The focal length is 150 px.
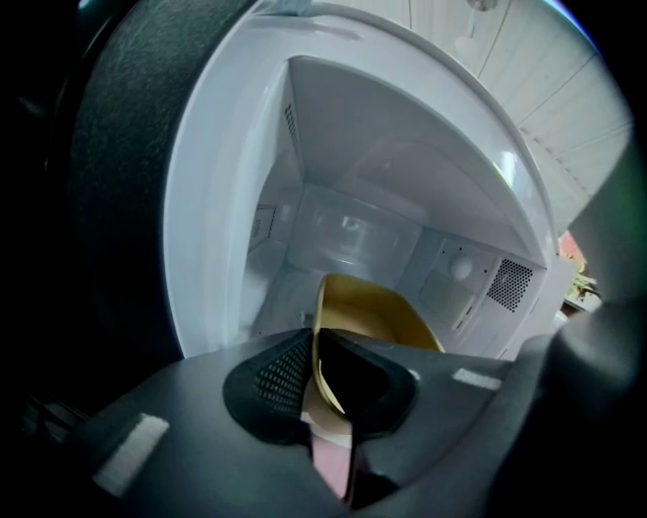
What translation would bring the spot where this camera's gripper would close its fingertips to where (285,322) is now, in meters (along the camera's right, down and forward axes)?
(-0.049, 0.026, 0.060)

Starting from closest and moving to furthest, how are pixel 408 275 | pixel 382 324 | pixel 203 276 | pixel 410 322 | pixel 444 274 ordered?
pixel 203 276 < pixel 410 322 < pixel 382 324 < pixel 444 274 < pixel 408 275

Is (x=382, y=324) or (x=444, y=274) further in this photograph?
(x=444, y=274)

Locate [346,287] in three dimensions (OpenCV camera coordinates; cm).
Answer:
(3.3, 4.1, 19.0)

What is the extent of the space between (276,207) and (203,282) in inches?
7.73

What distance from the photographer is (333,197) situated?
0.923ft

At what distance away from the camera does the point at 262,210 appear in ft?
0.527

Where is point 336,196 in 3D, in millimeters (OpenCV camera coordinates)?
(31, -114, 280)

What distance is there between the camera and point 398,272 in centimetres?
34.8

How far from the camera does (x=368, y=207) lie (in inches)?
11.45

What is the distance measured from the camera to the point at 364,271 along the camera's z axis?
34.6cm

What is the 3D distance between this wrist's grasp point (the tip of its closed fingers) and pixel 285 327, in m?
0.076

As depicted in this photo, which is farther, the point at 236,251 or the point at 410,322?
the point at 410,322

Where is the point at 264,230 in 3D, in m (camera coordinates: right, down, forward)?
(-0.075, -0.035, 0.197)

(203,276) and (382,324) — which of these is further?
(382,324)

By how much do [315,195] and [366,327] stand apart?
0.238m

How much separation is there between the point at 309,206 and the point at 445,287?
0.288 meters

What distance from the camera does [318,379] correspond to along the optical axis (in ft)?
0.287

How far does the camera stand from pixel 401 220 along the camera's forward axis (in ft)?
0.981

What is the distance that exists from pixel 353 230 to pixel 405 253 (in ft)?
0.467

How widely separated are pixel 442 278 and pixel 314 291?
0.749 feet

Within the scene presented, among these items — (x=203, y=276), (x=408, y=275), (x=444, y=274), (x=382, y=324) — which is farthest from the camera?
(x=408, y=275)

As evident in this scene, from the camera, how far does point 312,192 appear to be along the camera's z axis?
0.905 feet

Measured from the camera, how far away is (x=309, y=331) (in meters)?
0.103

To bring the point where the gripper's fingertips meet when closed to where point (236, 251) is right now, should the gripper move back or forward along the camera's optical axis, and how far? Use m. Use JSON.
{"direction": "back", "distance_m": 0.060}

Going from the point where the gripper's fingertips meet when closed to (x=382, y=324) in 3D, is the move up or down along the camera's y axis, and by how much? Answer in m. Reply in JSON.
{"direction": "down", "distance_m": 0.035}

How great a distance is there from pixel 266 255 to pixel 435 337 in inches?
9.46
